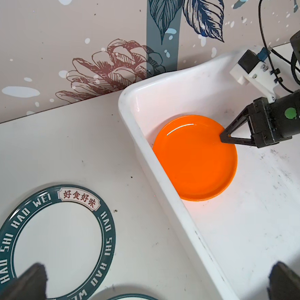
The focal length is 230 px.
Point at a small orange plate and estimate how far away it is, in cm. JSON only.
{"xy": [196, 161], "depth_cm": 42.2}
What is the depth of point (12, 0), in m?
0.355
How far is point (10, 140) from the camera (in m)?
0.462
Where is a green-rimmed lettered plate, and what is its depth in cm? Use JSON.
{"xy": [52, 249], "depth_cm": 36.5}
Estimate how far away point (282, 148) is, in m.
0.461
